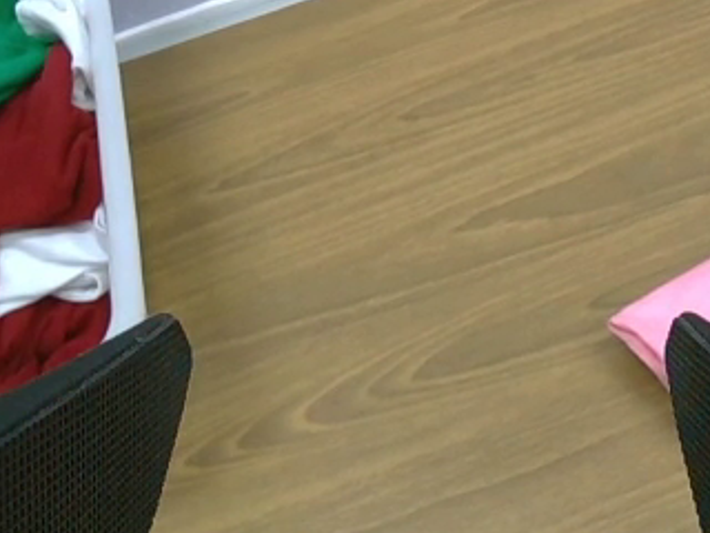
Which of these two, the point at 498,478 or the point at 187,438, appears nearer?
the point at 498,478

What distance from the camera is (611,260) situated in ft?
1.451

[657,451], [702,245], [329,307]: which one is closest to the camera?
[657,451]

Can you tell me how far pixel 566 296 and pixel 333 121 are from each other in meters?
0.194

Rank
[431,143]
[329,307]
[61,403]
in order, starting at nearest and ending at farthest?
[61,403] < [329,307] < [431,143]

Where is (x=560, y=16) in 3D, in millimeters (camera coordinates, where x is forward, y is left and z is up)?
(546, -133, 162)

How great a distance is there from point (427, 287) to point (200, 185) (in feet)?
0.545

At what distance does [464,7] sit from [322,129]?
13.2 cm

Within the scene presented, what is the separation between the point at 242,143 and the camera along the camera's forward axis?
0.555 meters

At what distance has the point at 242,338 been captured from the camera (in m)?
0.476

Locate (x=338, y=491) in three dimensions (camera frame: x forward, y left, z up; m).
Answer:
(0.416, 0.006, -0.105)

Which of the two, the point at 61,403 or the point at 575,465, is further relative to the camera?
the point at 575,465

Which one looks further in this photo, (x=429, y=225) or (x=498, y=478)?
(x=429, y=225)

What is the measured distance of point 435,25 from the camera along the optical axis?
0.570 metres

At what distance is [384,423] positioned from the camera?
42.8 centimetres

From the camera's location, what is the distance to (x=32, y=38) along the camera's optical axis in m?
0.512

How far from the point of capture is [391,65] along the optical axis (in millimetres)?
559

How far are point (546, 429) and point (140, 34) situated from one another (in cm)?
42.2

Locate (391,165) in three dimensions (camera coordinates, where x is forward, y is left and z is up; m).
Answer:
(0.515, -0.023, 0.060)

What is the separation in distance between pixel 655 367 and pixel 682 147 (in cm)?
14.3

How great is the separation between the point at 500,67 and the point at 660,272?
17.7cm

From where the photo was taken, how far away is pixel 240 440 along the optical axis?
0.443m

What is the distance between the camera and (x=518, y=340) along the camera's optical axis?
432 millimetres
